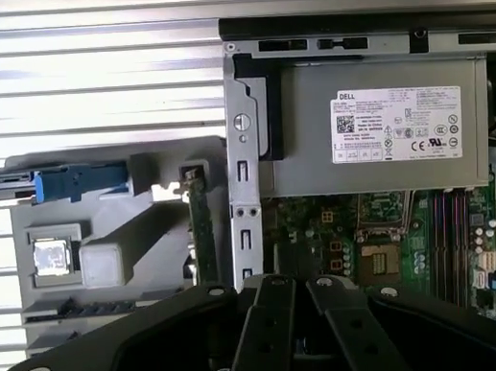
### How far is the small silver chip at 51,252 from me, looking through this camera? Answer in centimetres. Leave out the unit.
36.3

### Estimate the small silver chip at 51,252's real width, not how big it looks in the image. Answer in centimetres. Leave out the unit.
3.4

